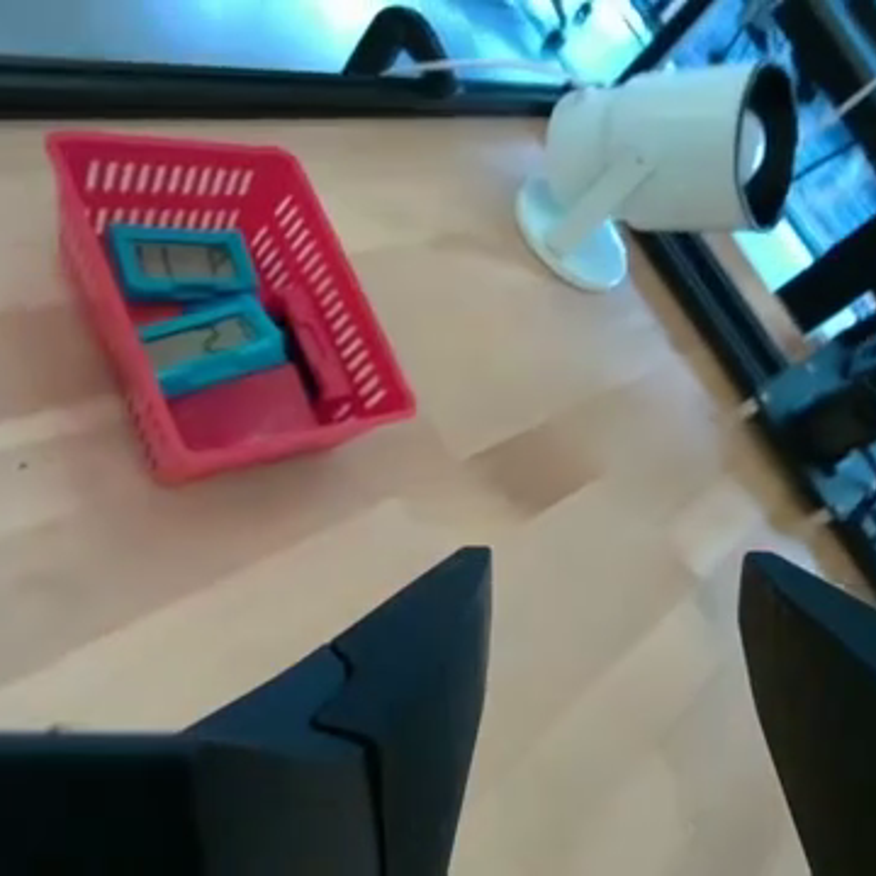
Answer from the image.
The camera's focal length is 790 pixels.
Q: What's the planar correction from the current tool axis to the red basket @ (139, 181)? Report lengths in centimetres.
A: It's 19 cm to the left and 5 cm up in the gripper's frame.
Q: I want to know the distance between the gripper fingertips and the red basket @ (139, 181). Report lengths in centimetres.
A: About 33 cm straight-line.
